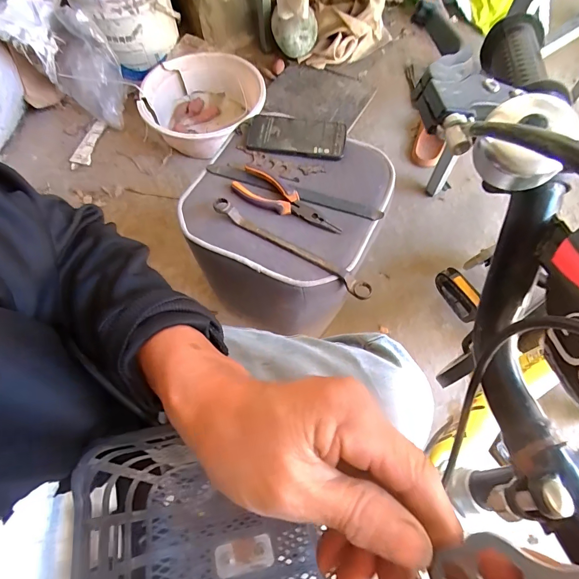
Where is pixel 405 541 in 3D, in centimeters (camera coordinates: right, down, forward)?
(4.4, 9.6, 13.6)

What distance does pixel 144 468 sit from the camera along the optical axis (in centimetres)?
28.6

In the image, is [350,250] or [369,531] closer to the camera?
[369,531]

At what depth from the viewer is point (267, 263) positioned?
0.531 meters

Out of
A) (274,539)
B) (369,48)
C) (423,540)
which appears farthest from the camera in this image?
(369,48)

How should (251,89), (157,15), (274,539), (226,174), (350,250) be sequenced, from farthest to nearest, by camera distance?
(251,89) → (157,15) → (226,174) → (350,250) → (274,539)

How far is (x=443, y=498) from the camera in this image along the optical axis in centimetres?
14.4

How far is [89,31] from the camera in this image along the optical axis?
2.674ft

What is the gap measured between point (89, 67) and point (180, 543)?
42.62 inches

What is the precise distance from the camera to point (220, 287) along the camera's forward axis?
0.599m

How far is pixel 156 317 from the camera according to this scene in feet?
0.724

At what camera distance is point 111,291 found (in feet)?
0.790

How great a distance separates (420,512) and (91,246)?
0.261 metres

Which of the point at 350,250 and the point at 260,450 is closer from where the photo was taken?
the point at 260,450

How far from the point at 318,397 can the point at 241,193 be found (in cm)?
45.9

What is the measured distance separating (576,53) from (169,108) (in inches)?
47.28

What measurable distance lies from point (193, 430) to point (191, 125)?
1.081 metres

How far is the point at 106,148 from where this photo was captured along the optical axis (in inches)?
39.41

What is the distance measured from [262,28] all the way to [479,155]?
4.201 feet

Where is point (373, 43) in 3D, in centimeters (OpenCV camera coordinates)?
(25.8, -75.3, 109.9)

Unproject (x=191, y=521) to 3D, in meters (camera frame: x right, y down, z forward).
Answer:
(-0.086, 0.204, 0.315)

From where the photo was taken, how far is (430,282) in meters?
0.840

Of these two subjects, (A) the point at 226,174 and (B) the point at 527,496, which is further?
(A) the point at 226,174
